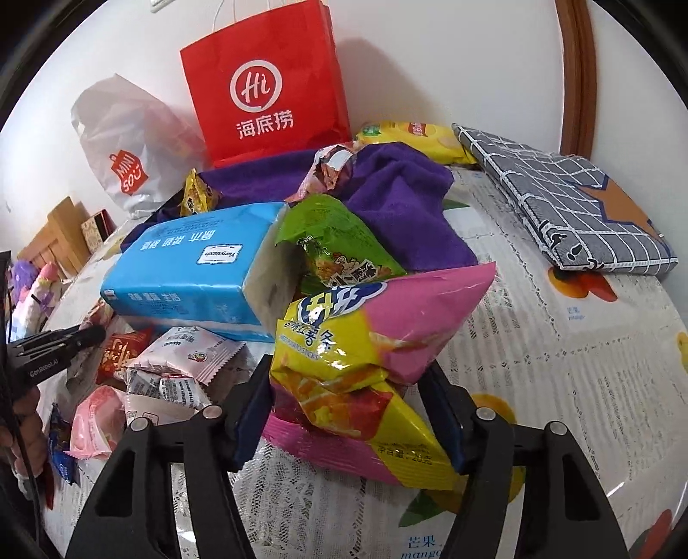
The distance from the camera to pixel <348, 297> is 9.4 centimeters.
Of the two, pixel <187, 336> and pixel <542, 230>, the farther is pixel <542, 230>.
Pixel <150, 373> appears at a camera distance of 12.3 centimeters.
Pixel <187, 336> and pixel <150, 373> are 3.6 centimeters apart.
Of pixel <224, 324> and pixel <233, 163>, nearest the camera position is pixel <224, 324>.
The z-distance from the camera to pixel <542, 136> is 35.7 centimeters.
